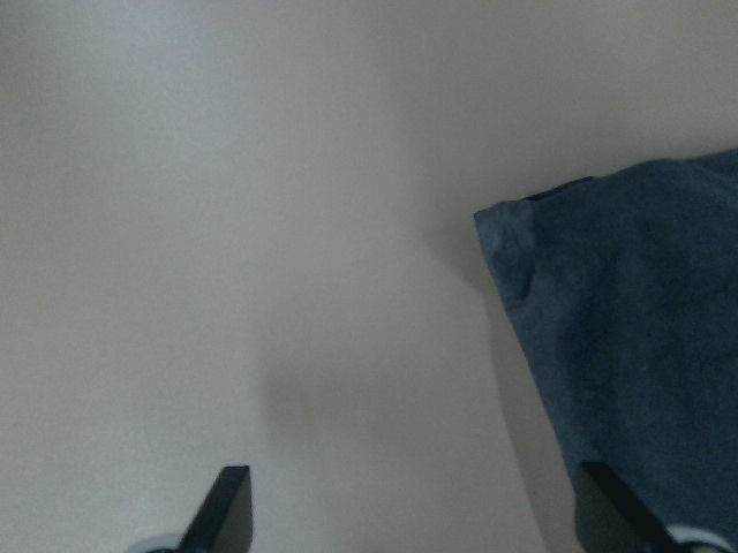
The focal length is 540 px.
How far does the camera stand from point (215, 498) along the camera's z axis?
122 millimetres

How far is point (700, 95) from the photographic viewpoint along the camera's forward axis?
0.808ft

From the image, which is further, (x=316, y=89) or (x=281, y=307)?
(x=316, y=89)

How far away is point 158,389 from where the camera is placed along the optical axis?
0.682ft

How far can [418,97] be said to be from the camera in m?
0.252

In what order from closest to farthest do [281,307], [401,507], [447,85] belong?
1. [401,507]
2. [281,307]
3. [447,85]

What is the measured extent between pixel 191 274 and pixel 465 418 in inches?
4.93

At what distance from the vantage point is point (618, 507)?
0.115 meters

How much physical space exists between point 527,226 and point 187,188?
0.481ft

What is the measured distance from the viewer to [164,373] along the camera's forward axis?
21.0cm

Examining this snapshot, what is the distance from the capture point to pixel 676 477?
0.190 m

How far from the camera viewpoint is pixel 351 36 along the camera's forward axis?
0.264 m

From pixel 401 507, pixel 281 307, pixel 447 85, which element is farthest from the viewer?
pixel 447 85

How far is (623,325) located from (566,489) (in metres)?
0.065

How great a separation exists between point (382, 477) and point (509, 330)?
76 mm

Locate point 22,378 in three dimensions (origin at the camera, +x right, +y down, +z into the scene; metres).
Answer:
(-0.136, 0.039, 0.210)

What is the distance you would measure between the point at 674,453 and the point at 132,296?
21.6 cm

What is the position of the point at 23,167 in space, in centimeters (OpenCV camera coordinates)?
(-15.5, -5.0, 24.0)

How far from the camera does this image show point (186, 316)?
21.8 cm

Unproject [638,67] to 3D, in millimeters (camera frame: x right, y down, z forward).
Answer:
(126, -100, 252)

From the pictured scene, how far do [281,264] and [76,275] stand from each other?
8.5 cm

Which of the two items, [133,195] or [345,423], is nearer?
[345,423]

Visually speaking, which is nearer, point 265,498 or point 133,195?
point 265,498
